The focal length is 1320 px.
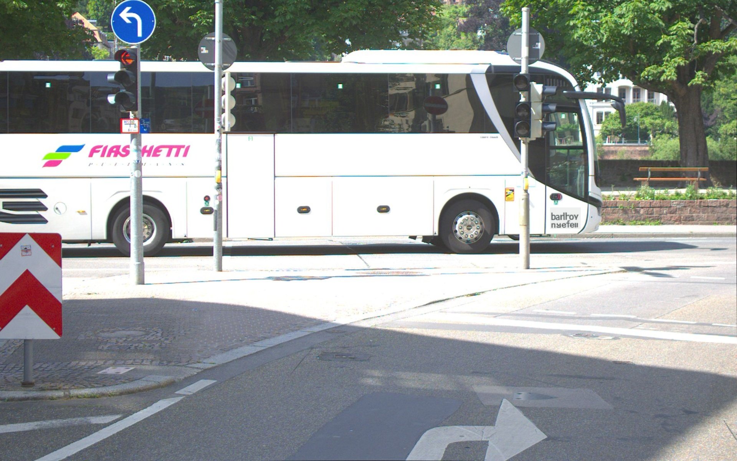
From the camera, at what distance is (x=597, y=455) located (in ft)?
25.6

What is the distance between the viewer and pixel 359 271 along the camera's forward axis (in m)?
21.1

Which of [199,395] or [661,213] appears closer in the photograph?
[199,395]

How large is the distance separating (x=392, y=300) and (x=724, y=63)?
28685 mm

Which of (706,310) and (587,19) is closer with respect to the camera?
(706,310)

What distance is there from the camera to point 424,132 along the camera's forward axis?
24.4 meters

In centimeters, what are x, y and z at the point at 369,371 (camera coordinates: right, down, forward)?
(3, 121, 1104)

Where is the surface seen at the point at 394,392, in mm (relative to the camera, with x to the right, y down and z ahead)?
(218, 1249, 9922)

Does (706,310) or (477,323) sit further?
(706,310)

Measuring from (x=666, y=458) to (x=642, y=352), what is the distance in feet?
16.1

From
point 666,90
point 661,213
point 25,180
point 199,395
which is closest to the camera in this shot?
point 199,395

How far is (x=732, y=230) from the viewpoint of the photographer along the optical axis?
3288cm

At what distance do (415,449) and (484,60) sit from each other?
57.6 feet

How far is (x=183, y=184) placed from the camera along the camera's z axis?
78.0 ft

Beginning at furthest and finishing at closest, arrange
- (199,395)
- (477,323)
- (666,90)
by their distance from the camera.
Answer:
1. (666,90)
2. (477,323)
3. (199,395)

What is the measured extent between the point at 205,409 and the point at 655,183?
29.7 meters

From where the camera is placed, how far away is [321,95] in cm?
2405

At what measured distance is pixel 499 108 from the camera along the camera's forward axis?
80.5 ft

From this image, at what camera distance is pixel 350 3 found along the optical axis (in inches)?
1415

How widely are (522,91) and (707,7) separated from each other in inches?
830

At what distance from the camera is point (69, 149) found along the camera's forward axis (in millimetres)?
23460

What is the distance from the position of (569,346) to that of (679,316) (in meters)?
3.25

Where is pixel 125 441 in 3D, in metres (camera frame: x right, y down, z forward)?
(-1.46, 1.29, 7.96)
